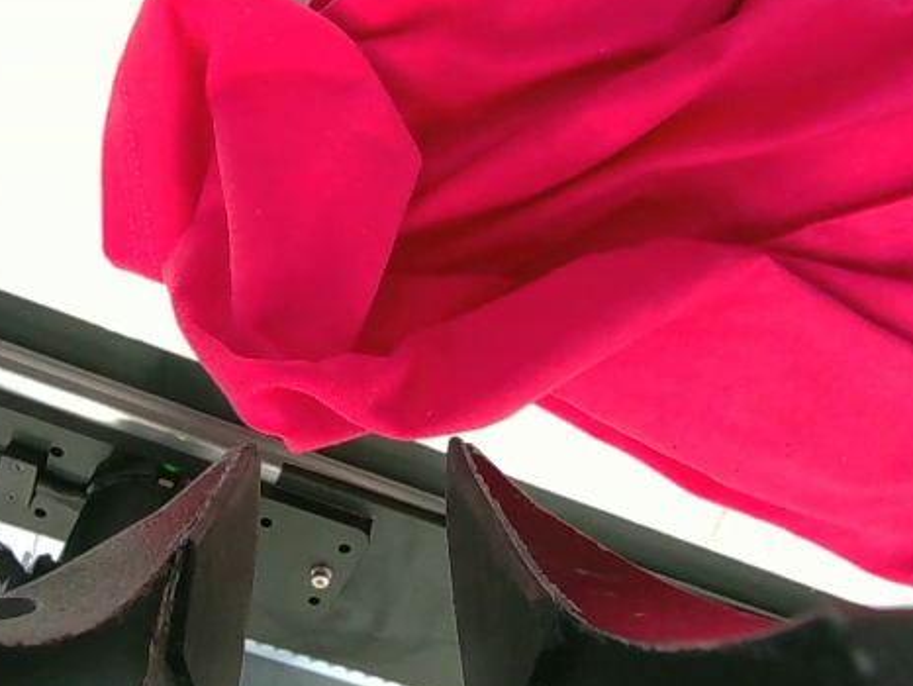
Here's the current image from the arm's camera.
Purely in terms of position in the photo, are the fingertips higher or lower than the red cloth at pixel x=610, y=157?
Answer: Lower.
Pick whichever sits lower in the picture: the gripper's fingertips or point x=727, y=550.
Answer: Point x=727, y=550.
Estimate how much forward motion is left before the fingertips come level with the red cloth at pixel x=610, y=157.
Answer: 14.4 cm.
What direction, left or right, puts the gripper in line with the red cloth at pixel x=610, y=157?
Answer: Right.
